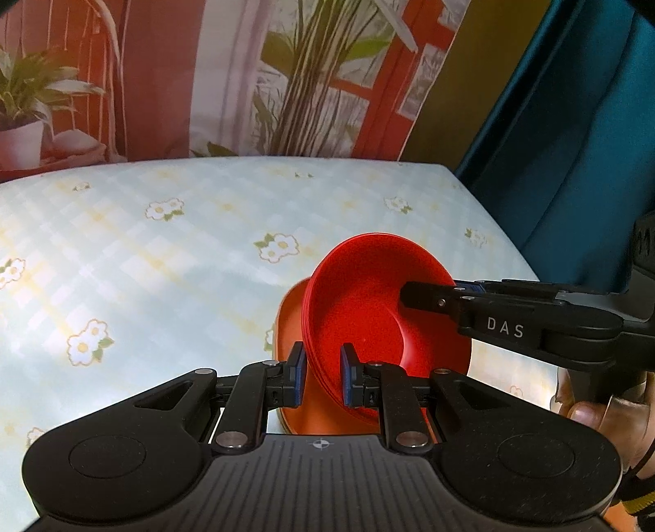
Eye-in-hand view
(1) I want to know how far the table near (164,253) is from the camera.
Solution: Looks like 0.279 metres.
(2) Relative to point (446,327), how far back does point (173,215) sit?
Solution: 0.120 metres farther.
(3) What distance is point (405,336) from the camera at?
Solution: The camera is 0.215 metres from point (405,336).
